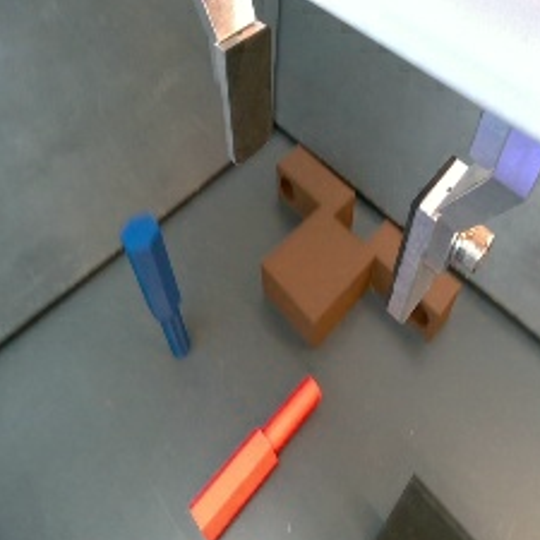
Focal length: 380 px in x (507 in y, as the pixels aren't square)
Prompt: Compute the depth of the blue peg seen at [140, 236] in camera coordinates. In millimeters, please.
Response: 214 mm

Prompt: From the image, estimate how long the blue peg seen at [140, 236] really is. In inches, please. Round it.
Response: 4 in

